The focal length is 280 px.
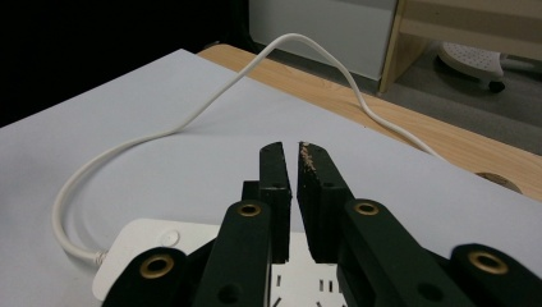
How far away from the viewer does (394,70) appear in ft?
5.006

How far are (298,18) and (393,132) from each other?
1.453 m

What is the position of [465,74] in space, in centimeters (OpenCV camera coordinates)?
(116.1, -46.6, 163.8)

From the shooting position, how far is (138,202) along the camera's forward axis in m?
0.290

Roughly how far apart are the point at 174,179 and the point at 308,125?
179mm

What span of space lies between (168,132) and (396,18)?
4.215 feet

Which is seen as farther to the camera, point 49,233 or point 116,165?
point 116,165

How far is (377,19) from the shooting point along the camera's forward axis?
132.7 centimetres

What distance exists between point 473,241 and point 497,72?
1.686 meters

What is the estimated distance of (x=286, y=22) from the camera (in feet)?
5.504

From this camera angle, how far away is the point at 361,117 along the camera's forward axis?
15.73 inches

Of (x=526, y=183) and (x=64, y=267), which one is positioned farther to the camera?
(x=526, y=183)

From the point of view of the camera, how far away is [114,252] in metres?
0.218

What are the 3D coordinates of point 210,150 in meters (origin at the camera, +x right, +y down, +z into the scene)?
(-0.074, -0.004, 0.343)

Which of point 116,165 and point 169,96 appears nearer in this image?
point 116,165

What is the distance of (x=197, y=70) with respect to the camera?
1.652ft

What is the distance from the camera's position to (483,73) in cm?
148.8

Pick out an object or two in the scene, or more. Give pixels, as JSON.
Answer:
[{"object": "strip", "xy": [143, 246]}]
